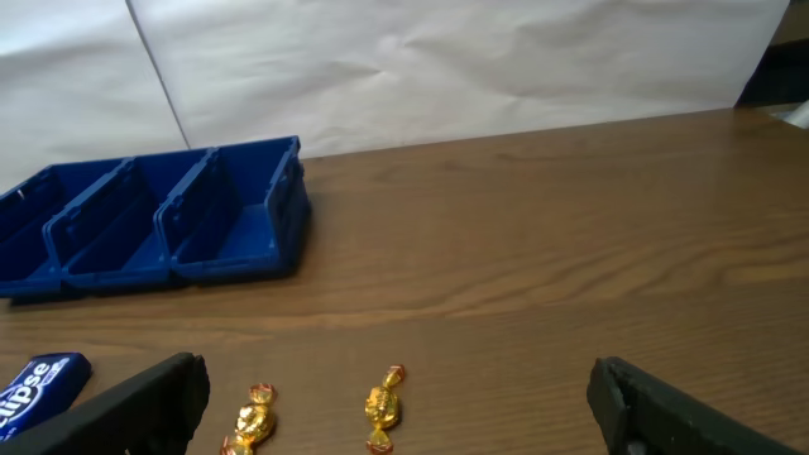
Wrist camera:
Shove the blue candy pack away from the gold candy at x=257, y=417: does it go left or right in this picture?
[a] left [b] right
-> a
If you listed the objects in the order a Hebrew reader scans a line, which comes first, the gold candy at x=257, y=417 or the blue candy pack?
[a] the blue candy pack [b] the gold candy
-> b
